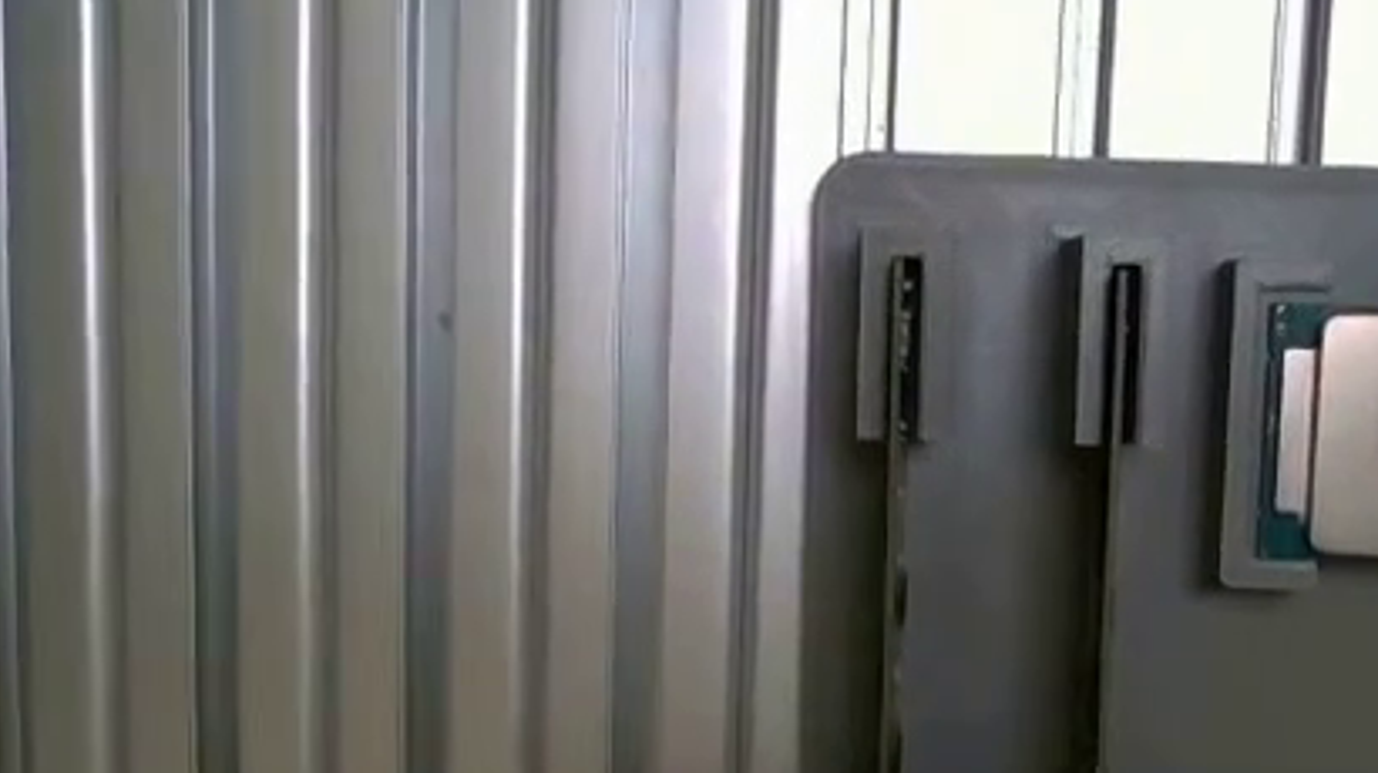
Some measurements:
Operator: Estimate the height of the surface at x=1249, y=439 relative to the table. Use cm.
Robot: 1.8 centimeters
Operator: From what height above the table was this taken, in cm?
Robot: 24.7 centimeters
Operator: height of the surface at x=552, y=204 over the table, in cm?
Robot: 0.0 centimeters
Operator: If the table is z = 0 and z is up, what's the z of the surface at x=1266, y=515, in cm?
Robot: 1.8 centimeters
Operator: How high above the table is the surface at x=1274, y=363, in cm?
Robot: 1.9 centimeters
